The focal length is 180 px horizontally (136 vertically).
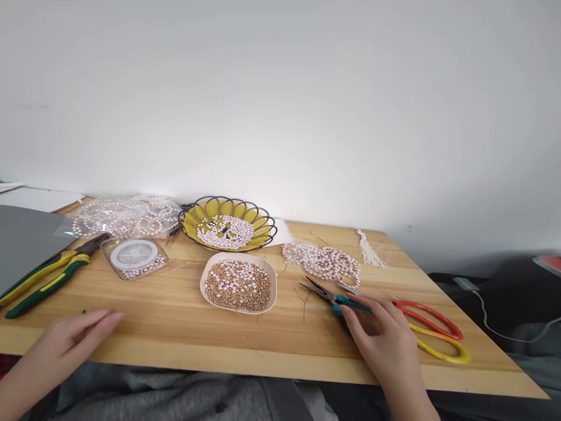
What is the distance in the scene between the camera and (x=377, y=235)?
24.78 inches

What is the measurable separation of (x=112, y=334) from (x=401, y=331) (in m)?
0.39

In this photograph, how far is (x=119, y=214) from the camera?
12.69 inches

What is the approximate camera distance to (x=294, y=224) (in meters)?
0.55

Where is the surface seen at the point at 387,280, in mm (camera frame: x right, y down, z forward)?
(213, 199, 479)

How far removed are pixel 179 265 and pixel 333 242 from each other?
39.5cm

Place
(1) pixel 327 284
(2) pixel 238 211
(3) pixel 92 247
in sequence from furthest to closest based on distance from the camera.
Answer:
(2) pixel 238 211
(1) pixel 327 284
(3) pixel 92 247

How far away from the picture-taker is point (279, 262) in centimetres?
41.2

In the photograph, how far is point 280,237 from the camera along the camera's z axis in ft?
1.56

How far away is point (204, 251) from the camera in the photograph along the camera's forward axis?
0.37m

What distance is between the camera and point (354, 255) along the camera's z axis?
1.712ft

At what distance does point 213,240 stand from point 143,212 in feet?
0.60

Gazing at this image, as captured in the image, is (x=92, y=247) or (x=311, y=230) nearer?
(x=92, y=247)

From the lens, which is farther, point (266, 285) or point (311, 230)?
point (311, 230)

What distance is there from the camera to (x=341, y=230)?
1.996 feet

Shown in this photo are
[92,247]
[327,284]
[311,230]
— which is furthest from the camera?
[311,230]

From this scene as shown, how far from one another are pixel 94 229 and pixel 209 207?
27.1 cm

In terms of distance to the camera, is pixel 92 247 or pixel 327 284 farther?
pixel 327 284

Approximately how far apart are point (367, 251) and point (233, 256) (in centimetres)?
35.1

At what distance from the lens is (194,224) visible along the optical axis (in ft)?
1.28

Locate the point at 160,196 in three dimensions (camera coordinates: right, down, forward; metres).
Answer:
(-0.310, -0.050, 0.410)

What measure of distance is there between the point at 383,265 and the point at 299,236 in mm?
198

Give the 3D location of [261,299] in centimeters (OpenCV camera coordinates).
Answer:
(-3.4, 20.3, 31.9)
